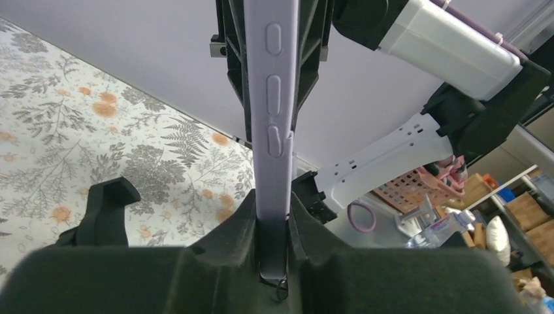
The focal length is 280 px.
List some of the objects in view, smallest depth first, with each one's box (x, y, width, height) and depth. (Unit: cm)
1. clear plastic bottle: [406, 210, 69, 39]; 74.9 cm
2. cardboard box: [506, 192, 45, 40]; 325.1 cm
3. cardboard box: [459, 173, 34, 36]; 377.4 cm

